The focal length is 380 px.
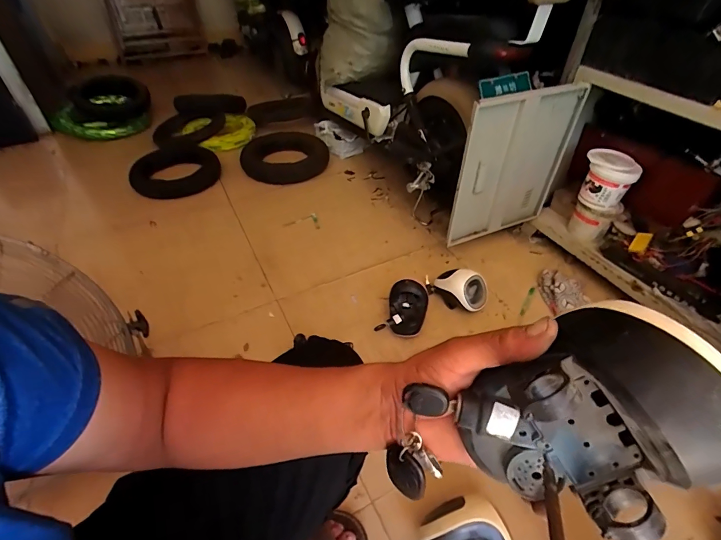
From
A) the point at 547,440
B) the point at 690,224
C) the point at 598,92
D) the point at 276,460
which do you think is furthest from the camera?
the point at 598,92

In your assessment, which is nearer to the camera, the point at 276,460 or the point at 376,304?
the point at 276,460

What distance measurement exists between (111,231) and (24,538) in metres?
1.56

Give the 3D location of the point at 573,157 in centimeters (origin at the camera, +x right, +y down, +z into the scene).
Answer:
(68.5, -36.4, 121.4)

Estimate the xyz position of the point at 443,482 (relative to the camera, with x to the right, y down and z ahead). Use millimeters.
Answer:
(160, 410, 727)

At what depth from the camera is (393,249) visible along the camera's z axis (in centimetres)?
133.5

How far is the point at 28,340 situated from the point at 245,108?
2003 millimetres

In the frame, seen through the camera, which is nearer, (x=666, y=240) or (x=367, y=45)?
(x=666, y=240)

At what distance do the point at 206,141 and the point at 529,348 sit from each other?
1.78m

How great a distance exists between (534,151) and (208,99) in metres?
1.40

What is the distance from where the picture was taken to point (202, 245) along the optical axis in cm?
139.9

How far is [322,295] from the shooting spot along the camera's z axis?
1.16 metres

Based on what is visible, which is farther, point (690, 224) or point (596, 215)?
point (596, 215)

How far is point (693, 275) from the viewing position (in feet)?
3.27

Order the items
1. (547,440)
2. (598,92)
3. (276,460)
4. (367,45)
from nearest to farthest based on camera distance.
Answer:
(547,440)
(276,460)
(598,92)
(367,45)

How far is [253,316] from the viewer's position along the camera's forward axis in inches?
43.12

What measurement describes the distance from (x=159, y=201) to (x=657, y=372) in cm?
164.5

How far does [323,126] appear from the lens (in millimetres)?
1774

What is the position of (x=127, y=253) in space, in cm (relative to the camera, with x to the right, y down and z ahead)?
(-90.8, -6.3, 146.6)

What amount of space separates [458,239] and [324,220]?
20.42 inches

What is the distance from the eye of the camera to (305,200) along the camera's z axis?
58.81 inches

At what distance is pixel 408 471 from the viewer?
0.913 ft

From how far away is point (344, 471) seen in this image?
408 mm
